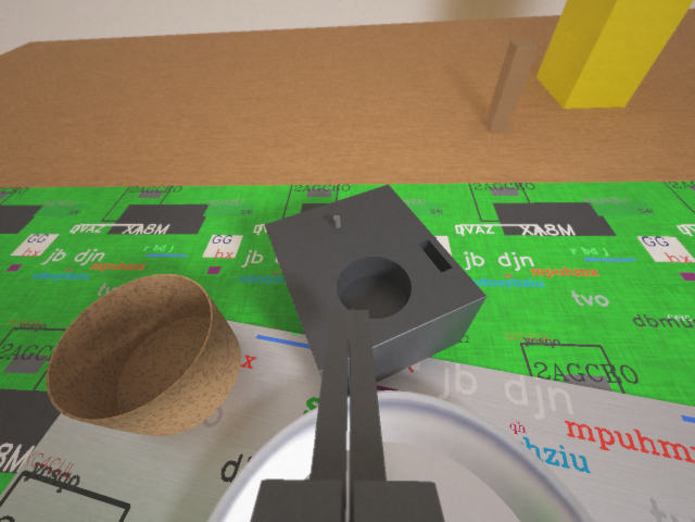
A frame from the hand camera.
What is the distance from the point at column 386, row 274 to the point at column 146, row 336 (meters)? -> 0.222m.
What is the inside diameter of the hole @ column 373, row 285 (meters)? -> 0.053m.
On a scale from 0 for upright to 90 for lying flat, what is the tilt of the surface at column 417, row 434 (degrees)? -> 62°.
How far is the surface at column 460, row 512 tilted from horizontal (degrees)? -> 0°.
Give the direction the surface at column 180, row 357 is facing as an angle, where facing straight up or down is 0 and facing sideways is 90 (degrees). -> 0°.
